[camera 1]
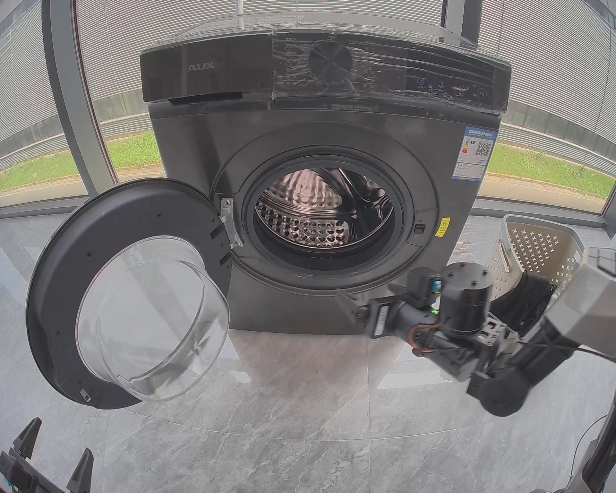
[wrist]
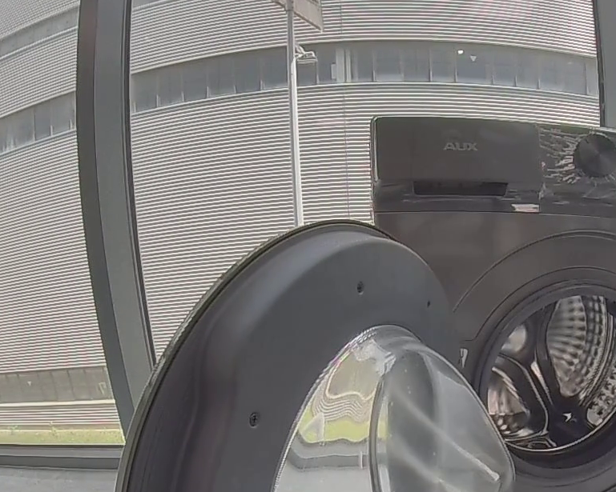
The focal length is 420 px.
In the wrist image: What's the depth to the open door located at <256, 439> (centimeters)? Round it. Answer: 22 cm
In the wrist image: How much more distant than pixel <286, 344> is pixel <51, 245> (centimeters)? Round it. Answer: 107 cm
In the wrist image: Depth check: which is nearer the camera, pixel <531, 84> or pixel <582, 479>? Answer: pixel <582, 479>
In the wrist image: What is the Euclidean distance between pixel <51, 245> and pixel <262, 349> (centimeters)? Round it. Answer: 137 cm
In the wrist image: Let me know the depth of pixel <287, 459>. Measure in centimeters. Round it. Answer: 23 cm
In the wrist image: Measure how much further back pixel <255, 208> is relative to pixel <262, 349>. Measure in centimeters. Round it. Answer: 103 cm
